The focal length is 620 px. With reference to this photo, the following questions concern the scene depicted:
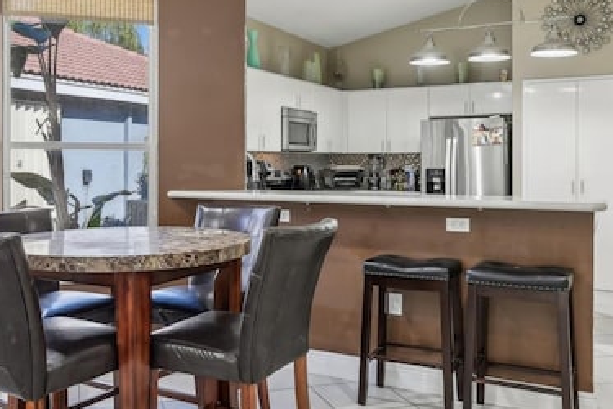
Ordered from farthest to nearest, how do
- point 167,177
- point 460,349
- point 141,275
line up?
1. point 167,177
2. point 460,349
3. point 141,275

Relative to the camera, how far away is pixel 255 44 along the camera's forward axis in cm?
608

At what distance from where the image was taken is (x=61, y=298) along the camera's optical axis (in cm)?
272

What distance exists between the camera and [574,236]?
3095mm

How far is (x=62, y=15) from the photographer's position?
3618 mm

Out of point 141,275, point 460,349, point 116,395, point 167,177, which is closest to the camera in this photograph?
point 141,275

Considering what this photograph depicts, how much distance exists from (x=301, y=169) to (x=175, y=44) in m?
3.76

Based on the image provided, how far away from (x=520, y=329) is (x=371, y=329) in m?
0.76

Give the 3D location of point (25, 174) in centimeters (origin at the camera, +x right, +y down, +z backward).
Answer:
(-173, -19, -367)

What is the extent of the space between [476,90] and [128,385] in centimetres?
601

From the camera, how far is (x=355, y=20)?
737 cm

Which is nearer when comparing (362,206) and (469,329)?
(469,329)

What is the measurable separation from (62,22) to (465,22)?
534 cm

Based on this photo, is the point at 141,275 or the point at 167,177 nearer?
the point at 141,275

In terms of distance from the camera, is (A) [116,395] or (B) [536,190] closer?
(A) [116,395]

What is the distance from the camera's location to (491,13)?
7494 millimetres

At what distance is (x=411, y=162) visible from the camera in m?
7.90

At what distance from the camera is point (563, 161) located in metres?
6.19

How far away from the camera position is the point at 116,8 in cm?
372

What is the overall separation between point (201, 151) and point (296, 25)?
3676 millimetres

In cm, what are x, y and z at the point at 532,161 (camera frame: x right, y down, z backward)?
(220, -43, -632)

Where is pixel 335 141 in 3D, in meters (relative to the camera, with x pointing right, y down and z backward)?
(0.36, -0.79, -7.82)

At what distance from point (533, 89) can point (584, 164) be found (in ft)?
2.81
